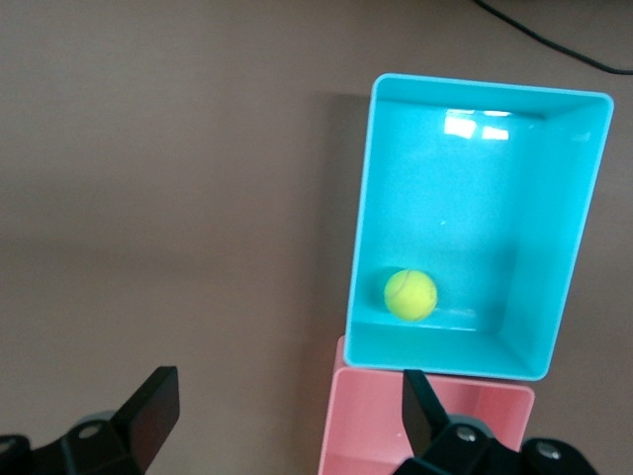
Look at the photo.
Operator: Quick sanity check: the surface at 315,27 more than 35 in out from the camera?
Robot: No
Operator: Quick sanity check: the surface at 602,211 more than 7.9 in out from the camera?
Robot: Yes
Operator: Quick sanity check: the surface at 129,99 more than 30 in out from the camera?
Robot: No
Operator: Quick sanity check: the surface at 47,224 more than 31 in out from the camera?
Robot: No
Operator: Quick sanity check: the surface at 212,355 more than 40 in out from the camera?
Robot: No
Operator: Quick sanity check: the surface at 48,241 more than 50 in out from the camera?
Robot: No
